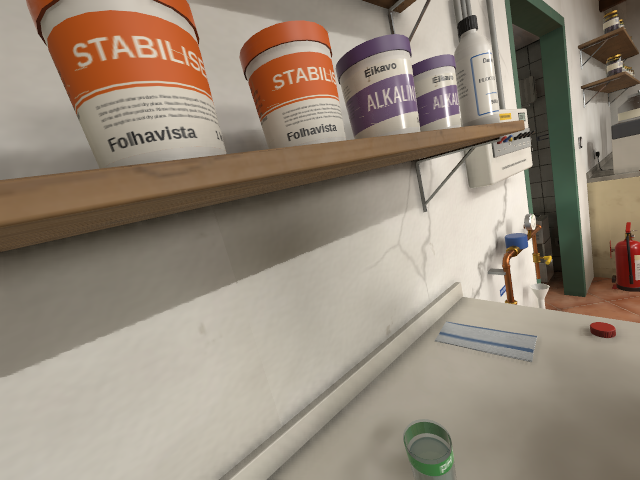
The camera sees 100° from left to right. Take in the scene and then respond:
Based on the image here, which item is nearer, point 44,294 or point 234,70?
point 44,294

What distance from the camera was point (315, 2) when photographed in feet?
1.80

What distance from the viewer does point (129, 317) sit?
1.164 ft

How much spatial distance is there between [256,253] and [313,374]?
269 millimetres

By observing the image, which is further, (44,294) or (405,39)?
(405,39)

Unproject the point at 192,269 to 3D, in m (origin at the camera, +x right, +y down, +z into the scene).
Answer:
(-0.189, 0.044, 0.402)

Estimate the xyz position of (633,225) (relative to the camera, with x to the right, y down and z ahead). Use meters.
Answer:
(2.479, -0.115, 2.144)

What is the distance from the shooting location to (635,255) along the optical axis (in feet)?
6.61

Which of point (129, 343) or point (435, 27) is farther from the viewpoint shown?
point (435, 27)

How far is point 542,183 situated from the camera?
257.5 centimetres

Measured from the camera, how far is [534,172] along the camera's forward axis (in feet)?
8.52

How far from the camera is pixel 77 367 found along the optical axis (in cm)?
32.3

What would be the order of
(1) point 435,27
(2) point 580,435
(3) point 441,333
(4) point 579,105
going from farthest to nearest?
1. (4) point 579,105
2. (1) point 435,27
3. (3) point 441,333
4. (2) point 580,435

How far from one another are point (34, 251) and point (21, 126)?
0.14 metres

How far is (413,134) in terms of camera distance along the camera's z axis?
0.34 metres

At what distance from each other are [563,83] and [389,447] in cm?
259.3

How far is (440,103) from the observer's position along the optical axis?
0.48 m

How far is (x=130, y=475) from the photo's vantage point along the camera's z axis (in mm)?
353

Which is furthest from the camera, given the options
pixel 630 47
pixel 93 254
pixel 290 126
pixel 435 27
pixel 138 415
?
pixel 630 47

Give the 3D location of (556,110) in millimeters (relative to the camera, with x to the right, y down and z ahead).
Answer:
(1718, -941, 1970)

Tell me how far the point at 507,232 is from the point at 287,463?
1.19 meters

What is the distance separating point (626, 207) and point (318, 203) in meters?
2.91

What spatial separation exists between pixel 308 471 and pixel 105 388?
33.6 cm
